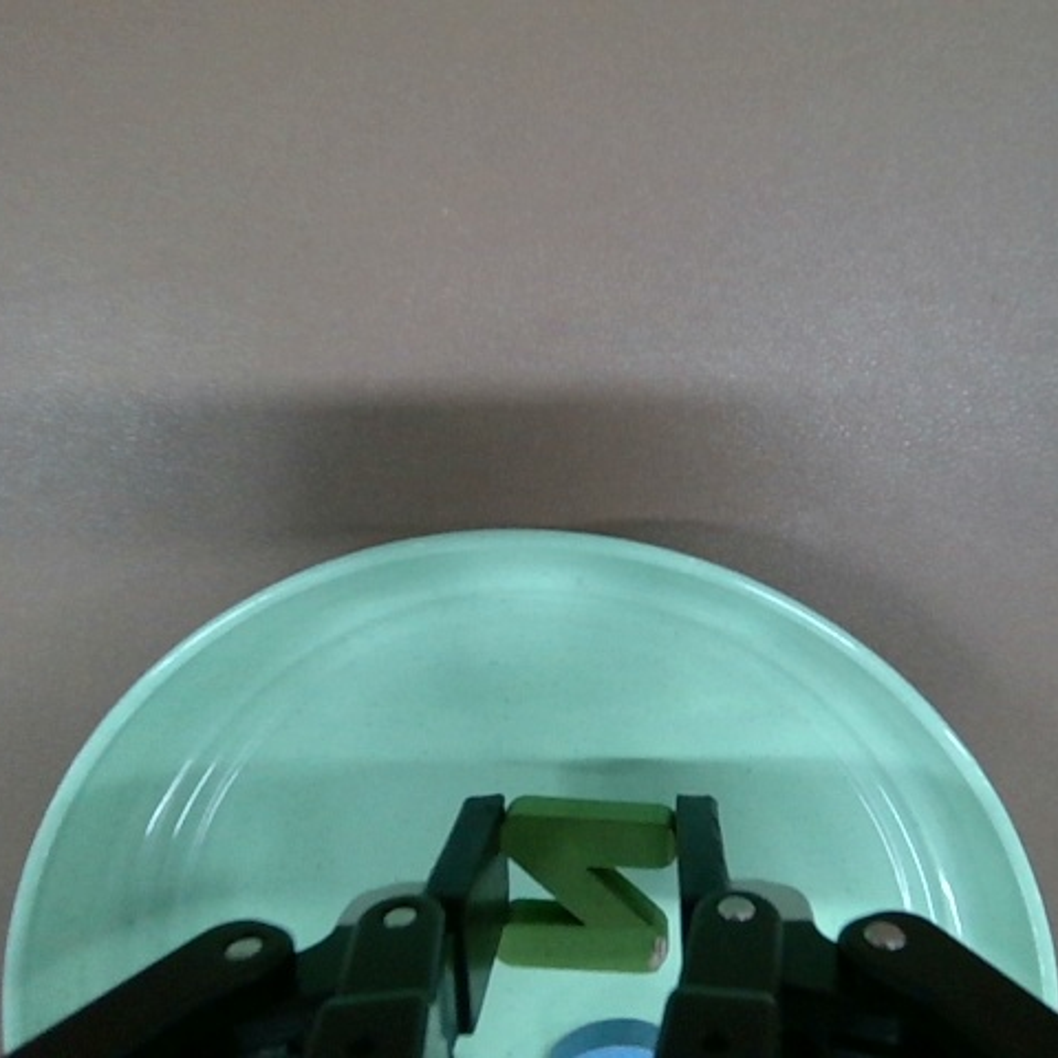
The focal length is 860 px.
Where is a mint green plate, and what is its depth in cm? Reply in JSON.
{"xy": [283, 770], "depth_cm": 17.4}
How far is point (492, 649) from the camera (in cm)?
17.0
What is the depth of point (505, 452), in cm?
17.1
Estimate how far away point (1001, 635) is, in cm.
17.2
